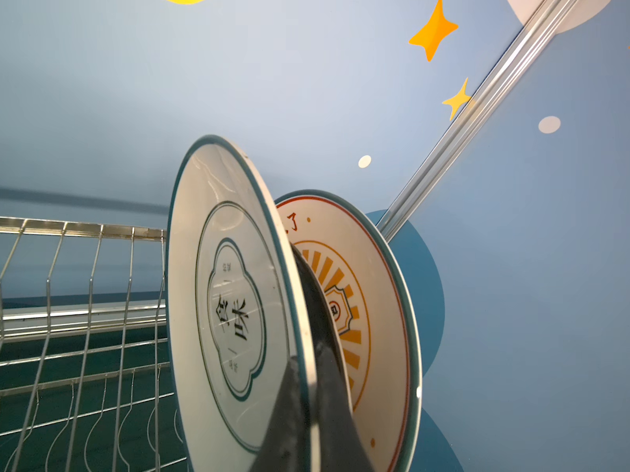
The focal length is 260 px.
Along the camera's viewing axis, the sunburst plate at (370,310) is 0.167 m out.
Along the camera's viewing axis, the point at (475,336) is 0.503 m out.
Along the camera's viewing axis, the point at (186,185) is 0.174 m out.
Along the camera's viewing axis, the point at (340,139) is 0.429 m out.
Along the camera's viewing axis, the point at (204,386) is 0.197 m out.
Along the camera's viewing axis, the point at (403,64) is 0.385 m out.
Going straight from the point at (204,386) to the point at (325,56) covers 0.355 m.
Of the point at (367,123) and the point at (325,56), the lower depth value goes to the point at (325,56).
